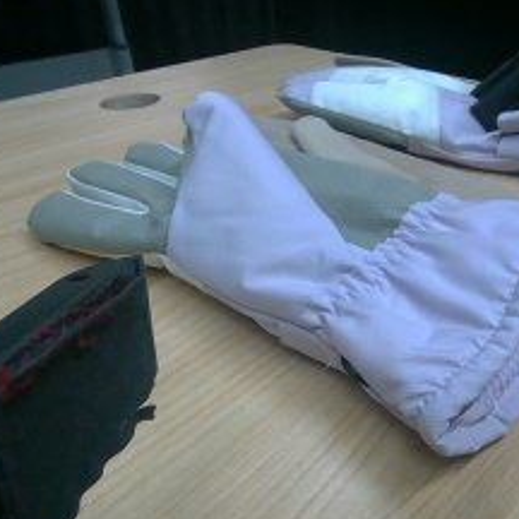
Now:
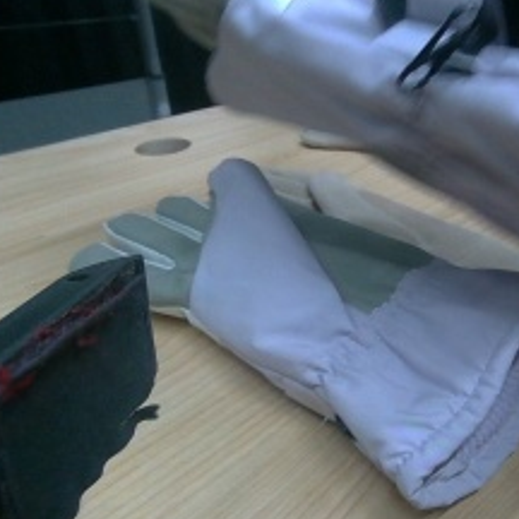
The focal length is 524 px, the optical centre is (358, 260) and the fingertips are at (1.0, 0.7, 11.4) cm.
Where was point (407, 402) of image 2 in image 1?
[424, 338]
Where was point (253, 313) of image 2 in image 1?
[241, 254]
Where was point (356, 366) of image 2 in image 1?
[363, 303]
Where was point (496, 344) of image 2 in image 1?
out of view
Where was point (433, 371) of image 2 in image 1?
[452, 304]
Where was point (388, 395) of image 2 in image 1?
[401, 331]
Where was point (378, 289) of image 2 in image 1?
[380, 224]
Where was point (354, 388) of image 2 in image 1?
[362, 326]
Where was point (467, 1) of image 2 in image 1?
out of view
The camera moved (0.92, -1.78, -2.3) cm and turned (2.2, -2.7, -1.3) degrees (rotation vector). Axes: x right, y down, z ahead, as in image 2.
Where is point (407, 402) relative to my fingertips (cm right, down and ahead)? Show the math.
Same point in image 1: (424, 338)
Lens distortion: small
Without the rotation = (424, 338) rotated by (-2.2, 2.7, 1.3) degrees = (448, 361)
Shift in x = 448 − 407 = 41 px
Pixels from centre = 448 − 358 = 90 px
Depth = (focal length × move right − pixels from centre × move ahead) ÷ shift = (524 × 0.92 − 90 × (-2.3)) ÷ 41 = (482.08 − (-207)) ÷ 41 = 689.08 ÷ 41 = 16.8 cm
Right of the camera = (x − centre x) × depth ÷ focal length = (407 − 358) × 16.8 ÷ 524 = 1.6 cm
Down from the camera = (y − centre y) × depth ÷ focal length = (402 − 260) × 16.8 ÷ 524 = 4.6 cm
Offset = (right, down, depth) − fingertips = (1.6, 4.6, 16.8) − (1.0, 0.7, 11.4) = (0.6, 3.9, 5.4) cm
Would the fingertips close on that exact spot? no
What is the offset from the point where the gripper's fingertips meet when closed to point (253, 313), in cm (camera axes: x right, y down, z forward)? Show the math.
Same point in image 1: (241, 254)
Lens distortion: small
Without the rotation = (241, 254) rotated by (-2.2, 2.7, 1.3) degrees = (267, 272)
Shift in y = 272 − 313 = -41 px
Pixels from centre = 272 − 260 = 12 px
Depth = (focal length × move down − pixels from centre × move ahead) ÷ shift = (524 × (-1.78) − 12 × (-2.3)) ÷ (-41) = (-932.72 − (-27.6)) ÷ (-41) = -905.12 ÷ (-41) = 22.1 cm
Right of the camera = (x − centre x) × depth ÷ focal length = (253 − 358) × 22.1 ÷ 524 = -4.4 cm
Down from the camera = (y − centre y) × depth ÷ focal length = (313 − 260) × 22.1 ÷ 524 = 2.2 cm
Offset = (right, down, depth) − fingertips = (-4.4, 2.2, 22.1) − (1.0, 0.7, 11.4) = (-5.4, 1.5, 10.7) cm
Would the fingertips close on that exact spot? no
